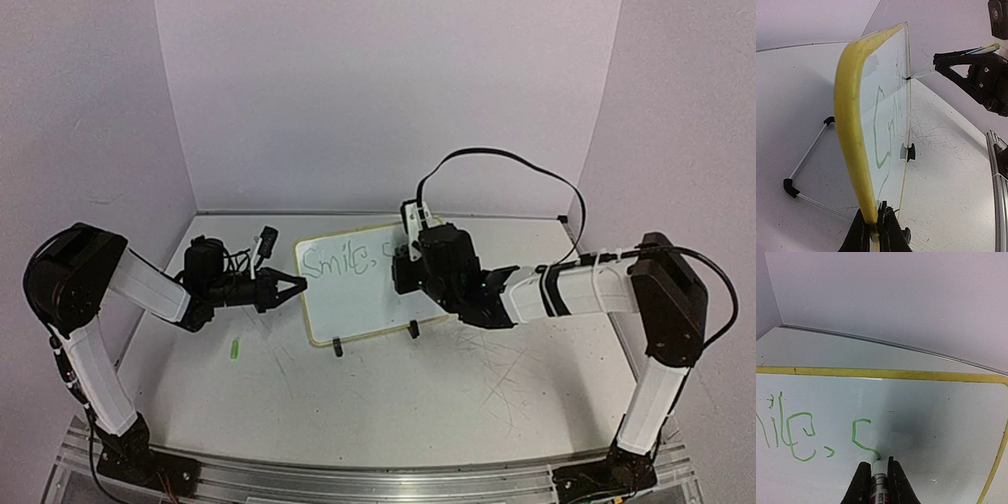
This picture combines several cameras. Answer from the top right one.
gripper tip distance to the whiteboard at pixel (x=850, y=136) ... 6.3 cm
